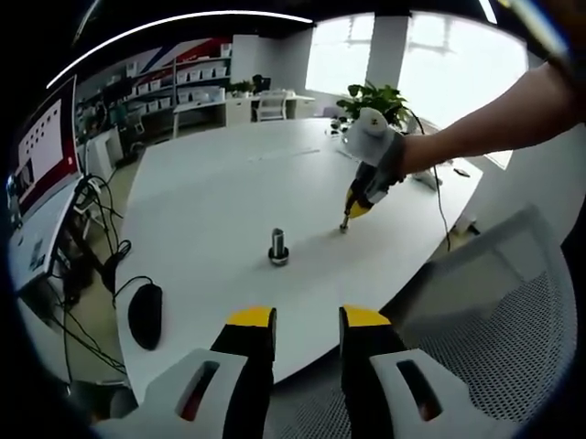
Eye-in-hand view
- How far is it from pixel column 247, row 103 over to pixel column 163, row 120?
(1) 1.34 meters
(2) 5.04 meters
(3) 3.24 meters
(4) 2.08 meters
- 3
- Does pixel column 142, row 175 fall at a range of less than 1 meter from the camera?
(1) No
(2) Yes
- 2
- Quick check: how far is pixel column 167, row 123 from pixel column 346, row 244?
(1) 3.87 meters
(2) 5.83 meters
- 2
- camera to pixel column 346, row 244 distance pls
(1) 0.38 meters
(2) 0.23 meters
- 1
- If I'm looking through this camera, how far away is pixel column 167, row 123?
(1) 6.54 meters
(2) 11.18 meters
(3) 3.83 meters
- 3
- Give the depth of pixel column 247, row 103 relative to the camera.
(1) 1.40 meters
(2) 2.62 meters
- 2
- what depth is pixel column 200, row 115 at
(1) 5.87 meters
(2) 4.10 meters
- 2
